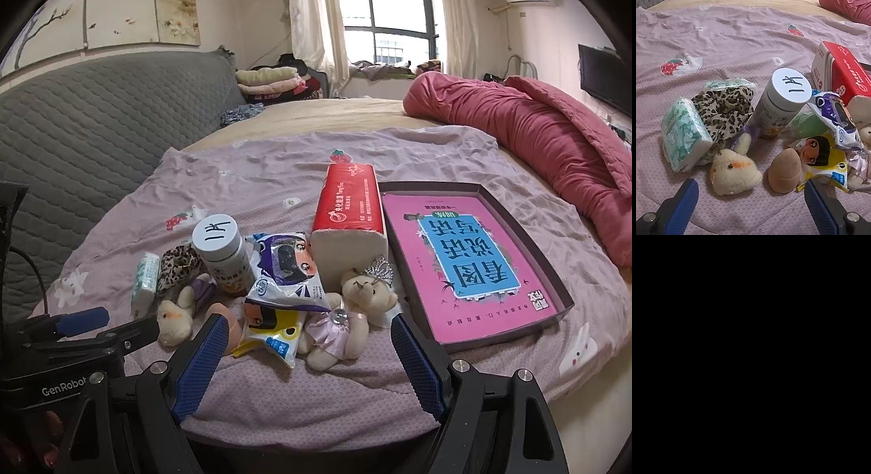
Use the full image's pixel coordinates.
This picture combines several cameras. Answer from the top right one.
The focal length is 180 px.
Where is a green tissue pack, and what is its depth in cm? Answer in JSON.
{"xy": [685, 135], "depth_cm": 17.4}
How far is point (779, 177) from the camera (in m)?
0.196
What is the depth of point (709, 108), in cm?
21.7
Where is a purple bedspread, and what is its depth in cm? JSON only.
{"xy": [725, 44], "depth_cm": 41.5}
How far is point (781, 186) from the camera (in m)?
0.199
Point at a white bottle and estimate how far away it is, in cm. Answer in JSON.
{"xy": [782, 103], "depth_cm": 18.1}
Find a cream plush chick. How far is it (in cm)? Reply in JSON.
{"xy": [732, 172], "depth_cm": 18.4}
